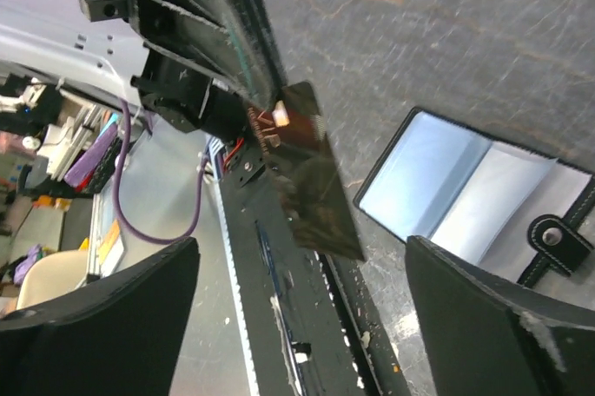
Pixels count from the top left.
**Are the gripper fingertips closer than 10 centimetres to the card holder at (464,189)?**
No.

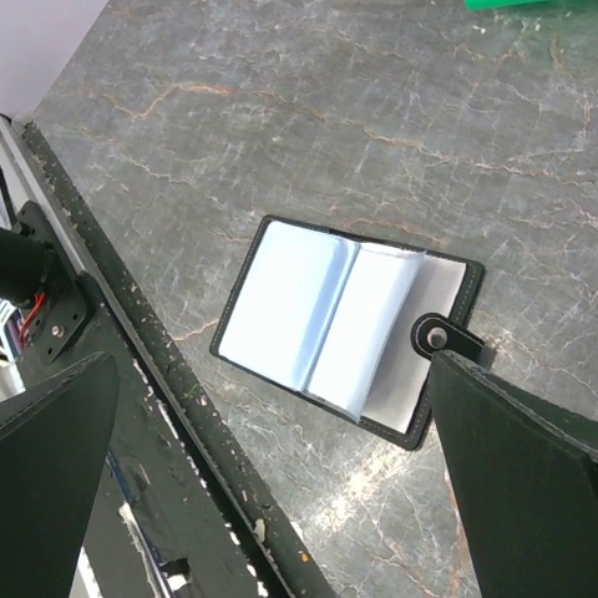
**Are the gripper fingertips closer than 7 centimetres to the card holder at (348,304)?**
No.

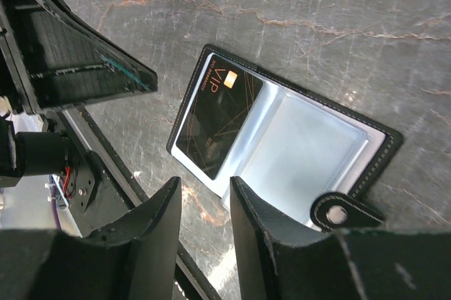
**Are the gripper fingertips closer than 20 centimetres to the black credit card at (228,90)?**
Yes.

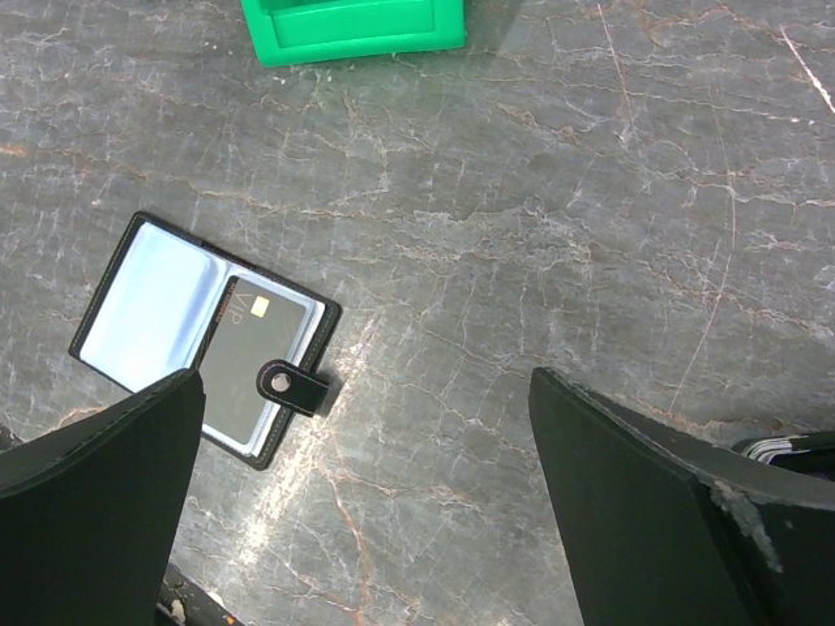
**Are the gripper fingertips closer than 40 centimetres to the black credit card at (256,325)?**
Yes.

